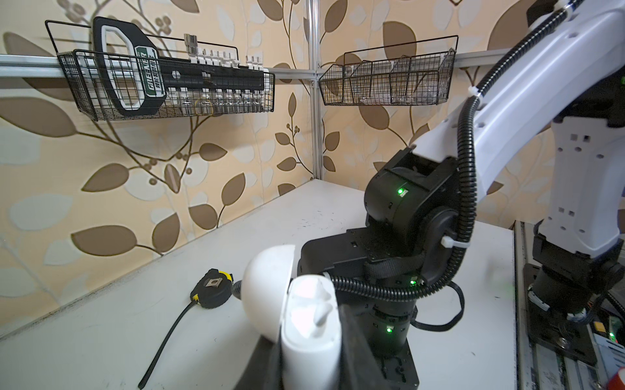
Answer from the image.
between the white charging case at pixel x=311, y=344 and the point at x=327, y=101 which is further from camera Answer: the point at x=327, y=101
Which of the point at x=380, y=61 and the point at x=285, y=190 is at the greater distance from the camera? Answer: the point at x=285, y=190
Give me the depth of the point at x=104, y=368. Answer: 337 millimetres
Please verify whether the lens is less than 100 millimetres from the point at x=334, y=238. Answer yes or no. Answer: no
